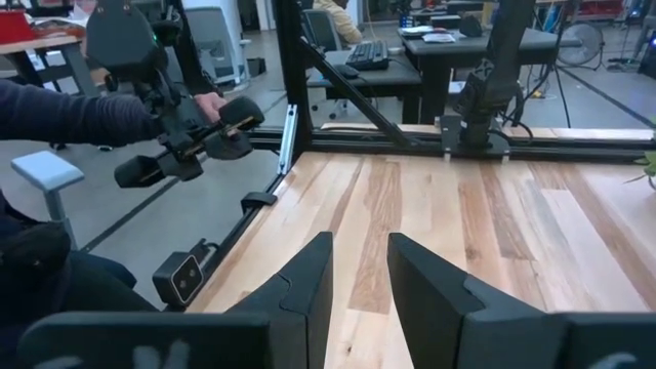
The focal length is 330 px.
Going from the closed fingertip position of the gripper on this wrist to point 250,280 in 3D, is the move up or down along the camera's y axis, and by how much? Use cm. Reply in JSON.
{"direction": "down", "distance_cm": 10.0}

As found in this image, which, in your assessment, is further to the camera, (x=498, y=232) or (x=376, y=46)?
(x=376, y=46)

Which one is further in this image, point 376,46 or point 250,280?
point 376,46

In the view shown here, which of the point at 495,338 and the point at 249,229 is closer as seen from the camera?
the point at 495,338

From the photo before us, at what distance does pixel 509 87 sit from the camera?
58.1 cm

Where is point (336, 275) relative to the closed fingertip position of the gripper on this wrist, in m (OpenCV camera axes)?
(-0.001, 0.093, 0.310)

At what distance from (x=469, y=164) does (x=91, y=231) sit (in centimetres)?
225.8

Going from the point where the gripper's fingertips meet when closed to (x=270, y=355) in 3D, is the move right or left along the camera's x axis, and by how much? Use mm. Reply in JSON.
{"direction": "left", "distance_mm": 17}

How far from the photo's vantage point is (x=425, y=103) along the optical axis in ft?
3.508

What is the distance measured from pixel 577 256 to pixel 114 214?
2.484m

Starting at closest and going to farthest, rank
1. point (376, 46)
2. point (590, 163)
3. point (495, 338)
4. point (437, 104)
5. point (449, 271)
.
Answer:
point (495, 338) → point (449, 271) → point (590, 163) → point (437, 104) → point (376, 46)

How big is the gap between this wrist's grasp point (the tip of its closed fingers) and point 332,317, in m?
0.285

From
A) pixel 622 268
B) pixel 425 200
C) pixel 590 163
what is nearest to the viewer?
pixel 622 268

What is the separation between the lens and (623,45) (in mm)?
4539

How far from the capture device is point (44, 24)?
2735 millimetres

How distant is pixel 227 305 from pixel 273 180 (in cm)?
29.3

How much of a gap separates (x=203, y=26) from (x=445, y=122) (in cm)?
293.3

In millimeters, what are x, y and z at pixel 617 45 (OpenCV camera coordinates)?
(4044, -1977, 4621)

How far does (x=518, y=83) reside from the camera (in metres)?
0.583

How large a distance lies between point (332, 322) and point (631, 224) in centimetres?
44.1

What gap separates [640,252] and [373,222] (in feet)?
1.105

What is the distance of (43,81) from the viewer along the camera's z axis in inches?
123.32

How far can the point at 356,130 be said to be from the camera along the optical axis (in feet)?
2.631

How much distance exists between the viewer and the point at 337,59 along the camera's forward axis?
4.180ft

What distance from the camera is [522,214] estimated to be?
1.635 ft

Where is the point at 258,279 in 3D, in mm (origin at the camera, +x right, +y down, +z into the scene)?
(-89, 117, 422)

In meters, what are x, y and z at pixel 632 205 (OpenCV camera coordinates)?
(0.457, 0.028, 0.496)
